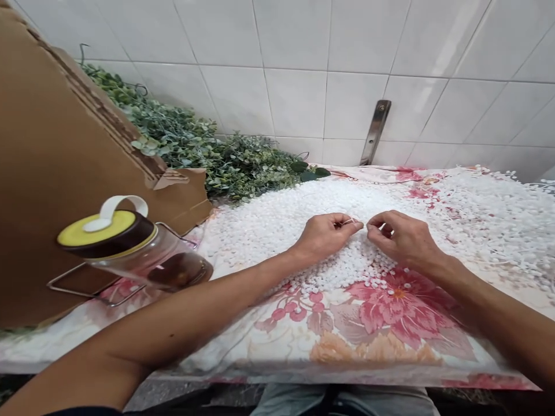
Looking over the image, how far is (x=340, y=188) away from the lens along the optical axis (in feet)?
1.489

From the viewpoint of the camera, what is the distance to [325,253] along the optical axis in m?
0.256

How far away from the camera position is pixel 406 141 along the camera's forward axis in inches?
19.86

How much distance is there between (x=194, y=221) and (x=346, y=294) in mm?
356

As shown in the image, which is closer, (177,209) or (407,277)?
(407,277)

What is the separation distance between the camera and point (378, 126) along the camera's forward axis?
1.581 ft

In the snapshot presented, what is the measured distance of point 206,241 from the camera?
422mm

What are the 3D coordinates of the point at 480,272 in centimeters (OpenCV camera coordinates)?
(36.5, 15.6, 26.1)

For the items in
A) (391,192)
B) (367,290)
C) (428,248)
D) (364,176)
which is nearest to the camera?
(428,248)

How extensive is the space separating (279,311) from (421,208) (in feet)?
1.352

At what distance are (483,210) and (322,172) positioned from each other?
15.27 inches

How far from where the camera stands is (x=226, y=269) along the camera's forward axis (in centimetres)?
36.2

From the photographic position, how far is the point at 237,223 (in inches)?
16.79

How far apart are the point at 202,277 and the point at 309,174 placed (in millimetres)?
387

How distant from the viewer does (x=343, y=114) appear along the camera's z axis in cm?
48.2

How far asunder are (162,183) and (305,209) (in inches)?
9.85

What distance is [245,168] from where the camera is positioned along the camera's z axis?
546 mm

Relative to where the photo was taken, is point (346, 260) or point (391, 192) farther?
point (391, 192)

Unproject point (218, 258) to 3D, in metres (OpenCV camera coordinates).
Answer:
(-0.100, 0.123, 0.381)

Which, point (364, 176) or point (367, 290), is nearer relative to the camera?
point (367, 290)

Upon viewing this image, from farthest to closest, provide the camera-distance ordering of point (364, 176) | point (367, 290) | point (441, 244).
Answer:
1. point (364, 176)
2. point (441, 244)
3. point (367, 290)

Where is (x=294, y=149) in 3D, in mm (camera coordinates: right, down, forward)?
(61, -251, 606)

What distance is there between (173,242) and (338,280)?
9.67 inches
